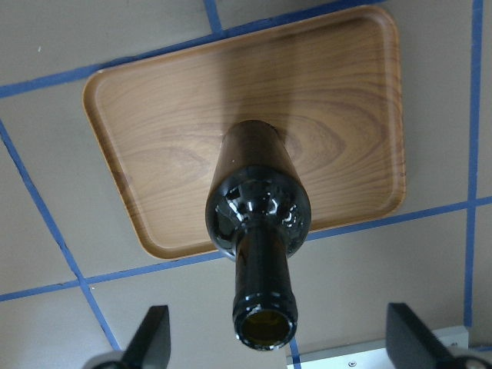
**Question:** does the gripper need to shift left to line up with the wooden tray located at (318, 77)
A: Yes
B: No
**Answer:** B

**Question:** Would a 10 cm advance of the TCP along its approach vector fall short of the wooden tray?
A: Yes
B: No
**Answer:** A

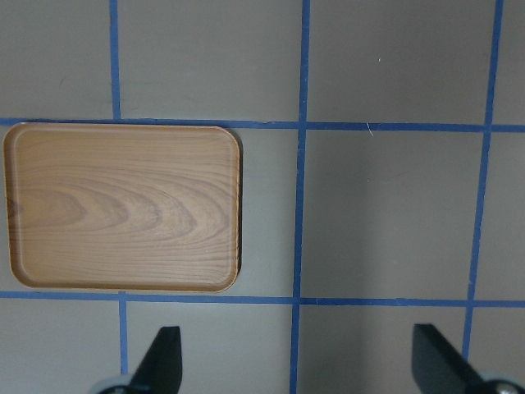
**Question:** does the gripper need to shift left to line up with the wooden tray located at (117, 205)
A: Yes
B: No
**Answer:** A

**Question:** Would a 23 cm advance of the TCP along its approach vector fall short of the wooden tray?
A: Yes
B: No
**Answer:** A

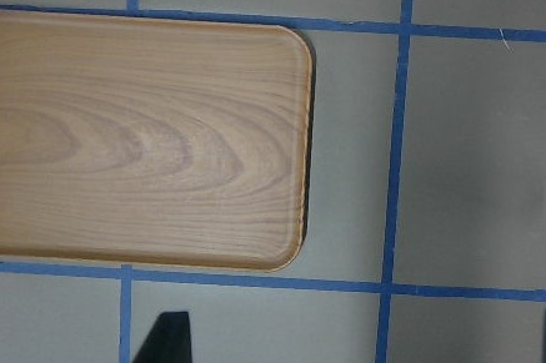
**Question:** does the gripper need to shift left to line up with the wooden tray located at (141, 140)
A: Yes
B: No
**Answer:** A

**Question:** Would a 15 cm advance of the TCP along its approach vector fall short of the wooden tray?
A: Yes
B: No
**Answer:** A

